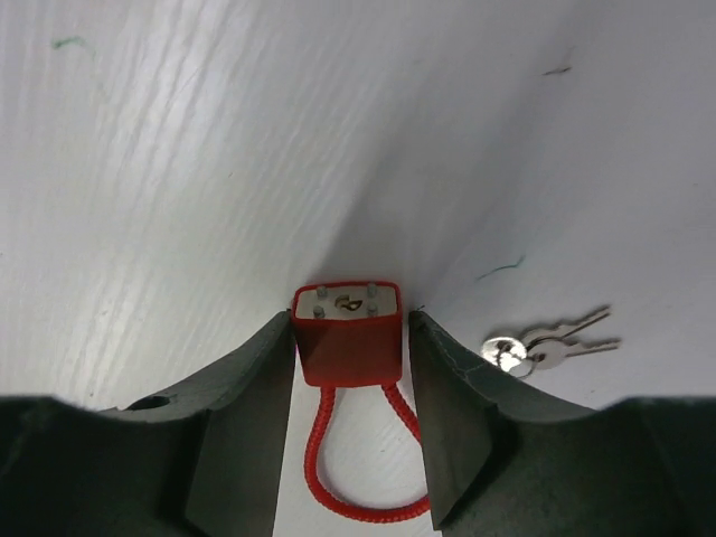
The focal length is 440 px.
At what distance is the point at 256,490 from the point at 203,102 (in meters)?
0.10

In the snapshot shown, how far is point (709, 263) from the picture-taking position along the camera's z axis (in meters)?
0.13

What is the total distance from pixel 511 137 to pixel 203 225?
0.10m

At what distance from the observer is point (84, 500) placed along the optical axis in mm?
39

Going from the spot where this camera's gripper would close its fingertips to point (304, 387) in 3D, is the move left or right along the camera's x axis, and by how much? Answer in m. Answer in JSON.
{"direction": "left", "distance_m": 0.019}

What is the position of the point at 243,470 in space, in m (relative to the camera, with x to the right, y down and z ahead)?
(-0.021, 0.037, 0.079)

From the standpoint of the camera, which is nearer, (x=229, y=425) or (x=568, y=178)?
(x=229, y=425)

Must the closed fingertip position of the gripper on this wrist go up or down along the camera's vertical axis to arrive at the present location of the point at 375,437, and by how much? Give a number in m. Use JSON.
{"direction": "down", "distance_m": 0.055}

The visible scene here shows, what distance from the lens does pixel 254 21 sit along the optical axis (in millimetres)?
107

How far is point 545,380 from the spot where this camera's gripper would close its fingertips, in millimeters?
78

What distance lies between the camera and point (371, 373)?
144 mm

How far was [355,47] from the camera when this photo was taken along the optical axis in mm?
108

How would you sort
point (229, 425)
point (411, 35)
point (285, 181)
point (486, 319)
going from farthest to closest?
point (486, 319) → point (285, 181) → point (411, 35) → point (229, 425)

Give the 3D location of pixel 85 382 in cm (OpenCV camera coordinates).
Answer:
(-11.2, 4.6, 17.8)

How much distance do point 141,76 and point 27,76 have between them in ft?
0.10

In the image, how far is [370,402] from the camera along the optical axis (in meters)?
0.17

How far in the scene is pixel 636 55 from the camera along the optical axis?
106 mm

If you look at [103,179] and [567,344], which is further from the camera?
[567,344]

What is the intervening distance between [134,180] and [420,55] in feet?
0.29

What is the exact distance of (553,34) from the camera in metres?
0.10

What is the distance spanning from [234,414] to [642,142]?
0.12 m

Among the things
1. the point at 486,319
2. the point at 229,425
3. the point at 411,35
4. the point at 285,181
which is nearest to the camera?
the point at 229,425

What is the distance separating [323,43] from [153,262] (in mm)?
89

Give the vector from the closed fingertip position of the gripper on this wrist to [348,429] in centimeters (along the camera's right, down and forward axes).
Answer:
(-0.2, 5.0, 3.4)

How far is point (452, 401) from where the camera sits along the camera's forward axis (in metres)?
0.09

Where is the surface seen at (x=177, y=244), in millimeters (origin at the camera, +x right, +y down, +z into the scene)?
(-58, -8, 141)

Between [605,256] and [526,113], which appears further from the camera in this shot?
[605,256]
